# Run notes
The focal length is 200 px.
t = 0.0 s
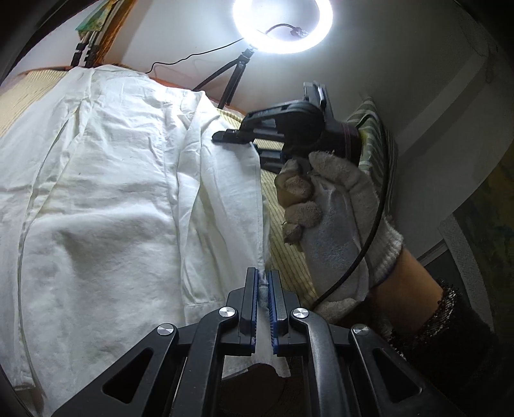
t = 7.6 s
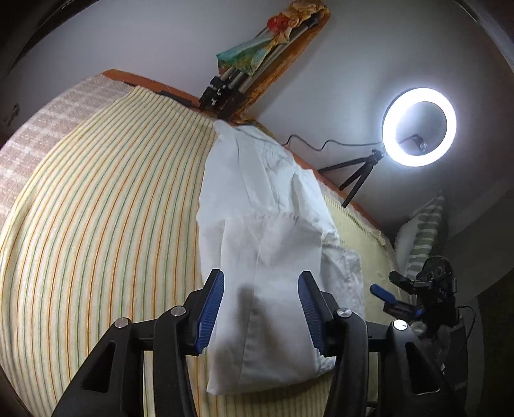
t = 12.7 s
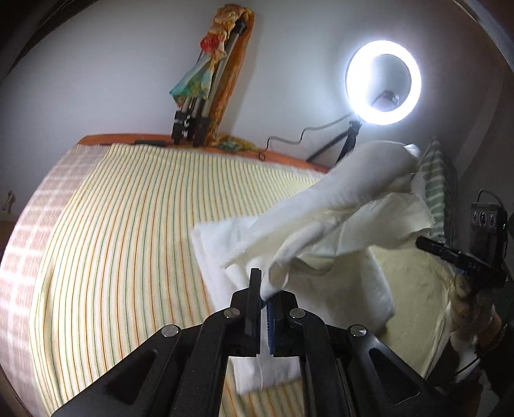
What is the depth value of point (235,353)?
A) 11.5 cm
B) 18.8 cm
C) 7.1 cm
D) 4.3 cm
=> C)
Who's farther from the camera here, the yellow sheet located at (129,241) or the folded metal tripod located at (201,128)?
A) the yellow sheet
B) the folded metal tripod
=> B)
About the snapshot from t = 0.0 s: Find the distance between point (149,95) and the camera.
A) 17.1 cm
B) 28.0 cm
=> B)
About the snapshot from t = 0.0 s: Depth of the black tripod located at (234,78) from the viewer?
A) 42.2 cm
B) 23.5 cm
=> A)
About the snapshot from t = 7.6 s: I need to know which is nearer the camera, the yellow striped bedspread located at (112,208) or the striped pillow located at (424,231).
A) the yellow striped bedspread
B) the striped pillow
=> A)
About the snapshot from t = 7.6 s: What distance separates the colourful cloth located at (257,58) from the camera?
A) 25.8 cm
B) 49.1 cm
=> A)
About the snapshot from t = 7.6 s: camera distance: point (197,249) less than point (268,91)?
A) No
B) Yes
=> B)
